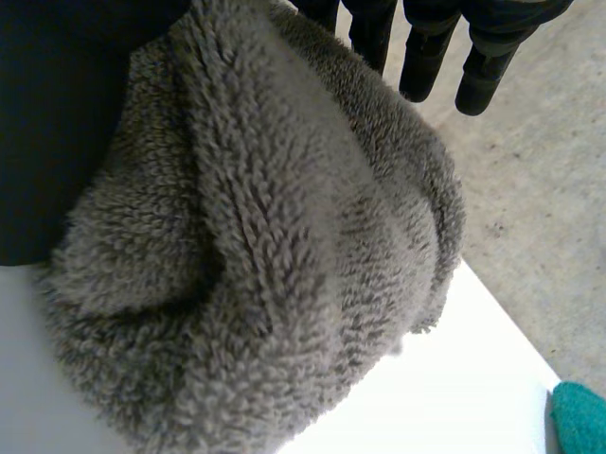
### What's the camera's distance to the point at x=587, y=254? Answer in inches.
Close to 21.0 inches.

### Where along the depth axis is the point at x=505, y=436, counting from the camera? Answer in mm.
Its depth is about 234 millimeters.

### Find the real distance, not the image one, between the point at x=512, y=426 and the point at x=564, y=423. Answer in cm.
Just about 7.6 centimeters.

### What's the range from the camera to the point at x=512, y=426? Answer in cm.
Approximately 25.0 centimeters.

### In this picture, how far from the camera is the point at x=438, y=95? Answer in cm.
It's 66.3 centimeters away.

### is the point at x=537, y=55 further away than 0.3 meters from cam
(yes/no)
Yes

